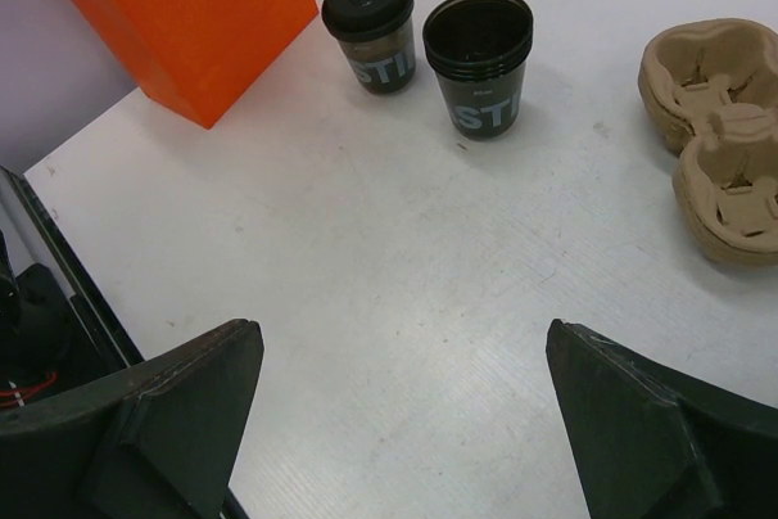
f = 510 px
Question: Wiping the photo from its right edge toward its left edge, which gets reached sooner, the round black plastic lid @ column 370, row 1 or the brown moulded-pulp cup carrier?
A) the brown moulded-pulp cup carrier
B) the round black plastic lid
Answer: A

Question: From the camera's viewpoint, should the brown moulded-pulp cup carrier be moved right or left to close the sideways gap to the round black plastic lid?
A) right
B) left
Answer: B

